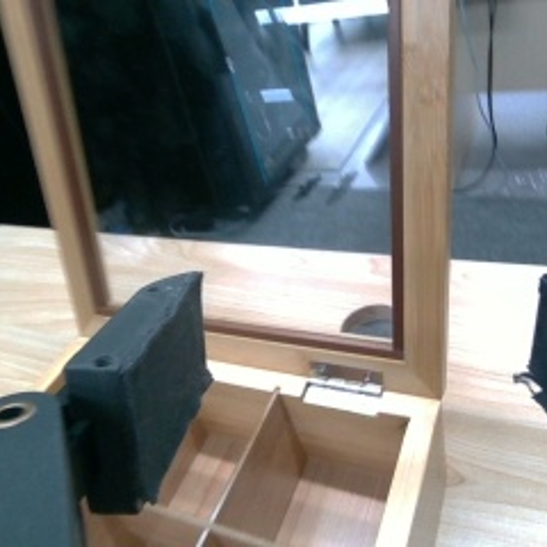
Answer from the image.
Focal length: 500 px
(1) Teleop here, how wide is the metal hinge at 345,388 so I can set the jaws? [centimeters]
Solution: roughly 2.1 centimeters
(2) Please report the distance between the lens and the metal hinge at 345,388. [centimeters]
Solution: roughly 24.3 centimeters
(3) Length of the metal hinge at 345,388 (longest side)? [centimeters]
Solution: roughly 3.8 centimeters
